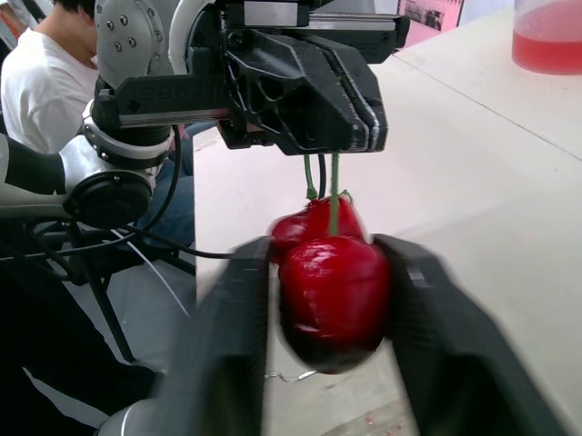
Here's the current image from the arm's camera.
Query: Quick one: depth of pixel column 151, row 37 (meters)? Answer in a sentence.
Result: The range from the camera to pixel column 151, row 37 is 0.195 meters.
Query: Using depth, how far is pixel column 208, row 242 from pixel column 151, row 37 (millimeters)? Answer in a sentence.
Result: The vector from pixel column 208, row 242 to pixel column 151, row 37 has a length of 254 millimeters.
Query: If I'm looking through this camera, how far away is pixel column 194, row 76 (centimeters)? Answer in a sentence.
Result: From the viewpoint of this photo, pixel column 194, row 76 is 12.1 centimeters away.
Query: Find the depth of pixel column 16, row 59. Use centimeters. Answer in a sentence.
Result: From where the picture was taken, pixel column 16, row 59 is about 81.3 centimeters away.
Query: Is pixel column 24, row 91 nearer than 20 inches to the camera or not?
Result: Nope.
